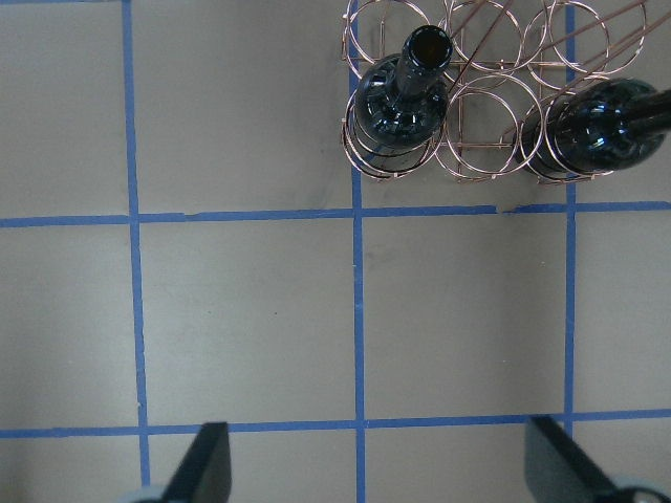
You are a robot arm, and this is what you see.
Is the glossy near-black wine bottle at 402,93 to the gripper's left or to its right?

right

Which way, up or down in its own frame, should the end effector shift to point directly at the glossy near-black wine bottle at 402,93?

up

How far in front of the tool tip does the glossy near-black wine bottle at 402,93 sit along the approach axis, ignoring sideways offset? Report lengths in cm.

around 18.4 centimetres

